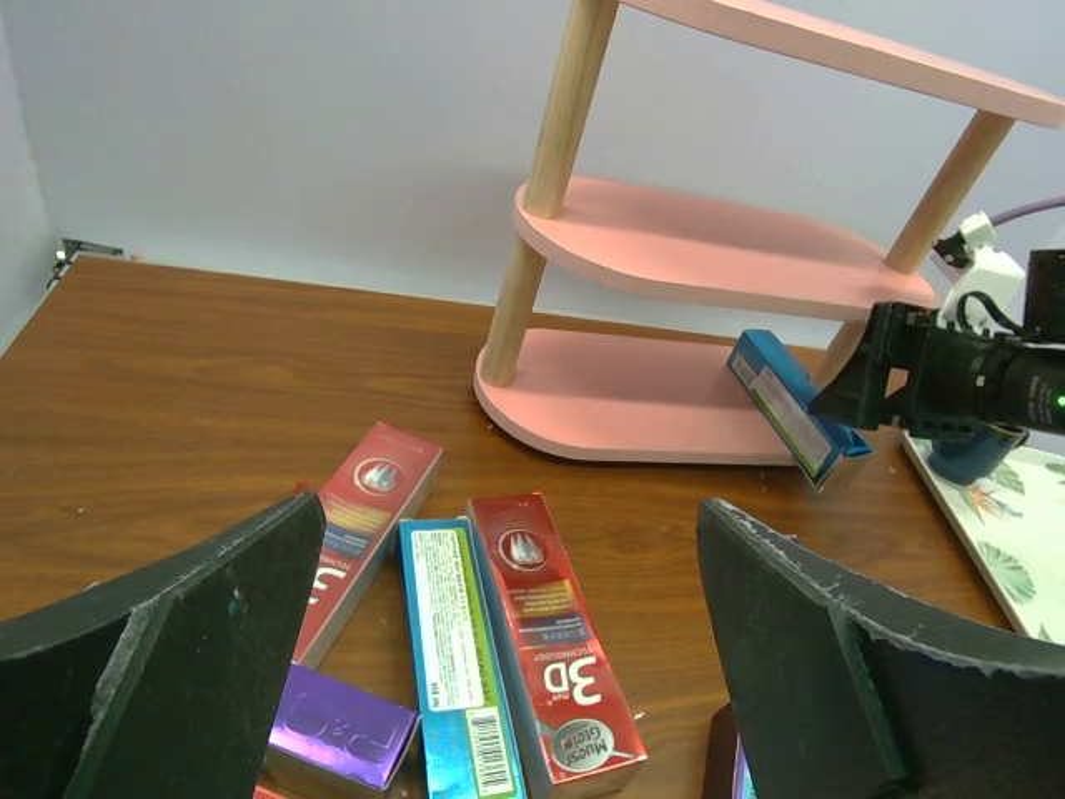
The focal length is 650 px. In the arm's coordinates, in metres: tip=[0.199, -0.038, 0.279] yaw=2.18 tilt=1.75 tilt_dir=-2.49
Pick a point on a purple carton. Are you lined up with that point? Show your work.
Purple carton: at (341, 741)
Going straight down, the gripper lands: below the picture
Offset right in the picture ≈ -0.035 m
Offset up in the picture ≈ 0.043 m
Picture right, in the arm's axes = (cos(yaw), sin(yaw)) = (cos(2.18), sin(2.18)) = (-0.572, 0.820)
Picture up, in the arm's axes = (-sin(yaw), cos(yaw)) = (-0.820, -0.572)
Move = offset right · picture right + offset up · picture up = -0.035 · (-0.572, 0.820) + 0.043 · (-0.820, -0.572) = (-0.015, -0.053) m
Target = tip + move = (0.199, -0.038) + (-0.015, -0.053) = (0.184, -0.091) m
Length of the move = √((-0.015)² + (-0.053)²) = 0.055 m
Lined up (within 0.02 m)? 0.055 ≥ 0.02, so no
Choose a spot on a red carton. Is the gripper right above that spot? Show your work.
Red carton: at (578, 739)
Going straight down, the gripper lands: below the picture
Offset right in the picture ≈ 0.087 m
Offset up in the picture ≈ 0.061 m
Picture right, in the arm's axes = (cos(yaw), sin(yaw)) = (cos(2.18), sin(2.18)) = (-0.572, 0.820)
Picture up, in the arm's axes = (-sin(yaw), cos(yaw)) = (-0.820, -0.572)
Move = offset right · picture right + offset up · picture up = 0.087 · (-0.572, 0.820) + 0.061 · (-0.820, -0.572) = (-0.100, 0.036) m
Target = tip + move = (0.199, -0.038) + (-0.100, 0.036) = (0.099, -0.002) m
Length of the move = √((-0.100)² + 0.036²) = 0.106 m
Lined up (within 0.02 m)? 0.106 ≥ 0.02, so no
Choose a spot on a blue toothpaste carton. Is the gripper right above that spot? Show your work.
Blue toothpaste carton: at (468, 728)
Going straight down, the gripper lands: below the picture
Offset right in the picture ≈ 0.027 m
Offset up in the picture ≈ 0.062 m
Picture right, in the arm's axes = (cos(yaw), sin(yaw)) = (cos(2.18), sin(2.18)) = (-0.572, 0.820)
Picture up, in the arm's axes = (-sin(yaw), cos(yaw)) = (-0.820, -0.572)
Move = offset right · picture right + offset up · picture up = 0.027 · (-0.572, 0.820) + 0.062 · (-0.820, -0.572) = (-0.066, -0.013) m
Target = tip + move = (0.199, -0.038) + (-0.066, -0.013) = (0.133, -0.051) m
Length of the move = √((-0.066)² + (-0.013)²) = 0.067 m
Lined up (within 0.02 m)? 0.067 ≥ 0.02, so no
